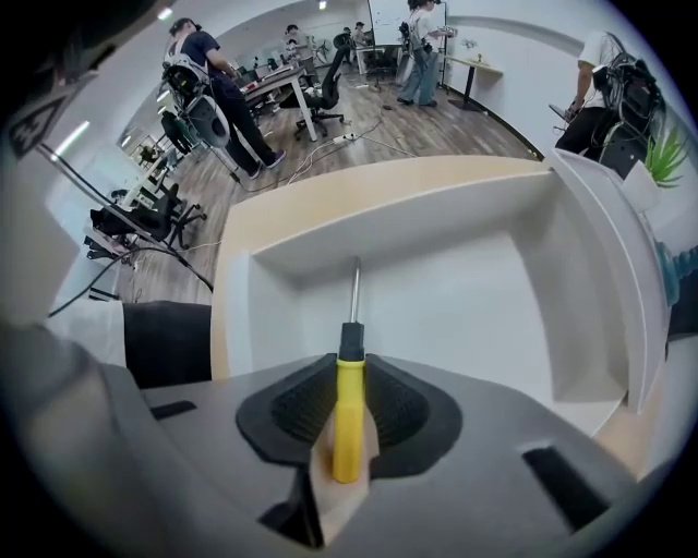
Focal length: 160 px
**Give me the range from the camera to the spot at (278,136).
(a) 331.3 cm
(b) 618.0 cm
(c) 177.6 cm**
(c) 177.6 cm

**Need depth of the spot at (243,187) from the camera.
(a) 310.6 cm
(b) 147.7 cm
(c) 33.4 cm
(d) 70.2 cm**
(b) 147.7 cm

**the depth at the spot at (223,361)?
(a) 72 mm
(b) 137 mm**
(b) 137 mm

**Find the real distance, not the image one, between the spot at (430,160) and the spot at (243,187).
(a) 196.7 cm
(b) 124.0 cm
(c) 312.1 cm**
(a) 196.7 cm

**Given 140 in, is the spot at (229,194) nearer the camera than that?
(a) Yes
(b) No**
(a) Yes

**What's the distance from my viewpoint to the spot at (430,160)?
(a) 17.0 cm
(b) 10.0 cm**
(a) 17.0 cm

